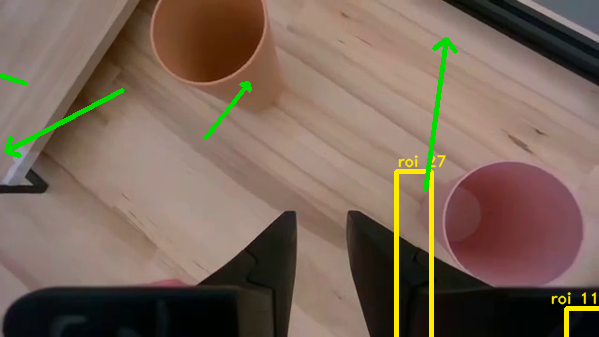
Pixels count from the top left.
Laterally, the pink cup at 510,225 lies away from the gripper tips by 0.161m to the right.
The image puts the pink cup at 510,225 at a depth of 0.244m.
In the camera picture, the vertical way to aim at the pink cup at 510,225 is down.
